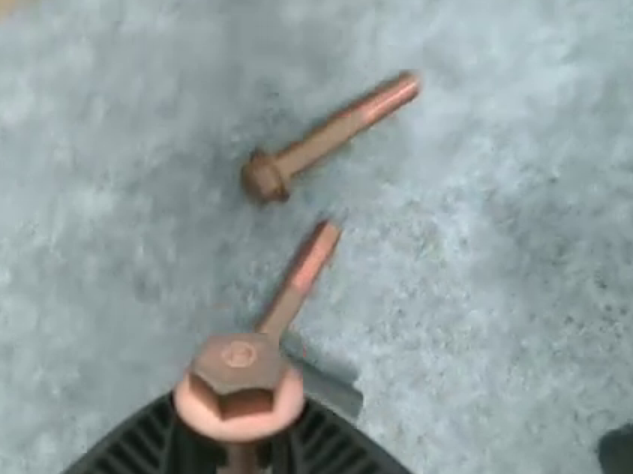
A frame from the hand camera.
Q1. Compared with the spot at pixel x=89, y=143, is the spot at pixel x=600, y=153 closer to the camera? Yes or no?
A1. no

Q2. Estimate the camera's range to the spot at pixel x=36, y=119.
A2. 22.5 cm

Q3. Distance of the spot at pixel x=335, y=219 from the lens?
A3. 25.0 cm

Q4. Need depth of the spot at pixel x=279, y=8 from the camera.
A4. 25.2 cm

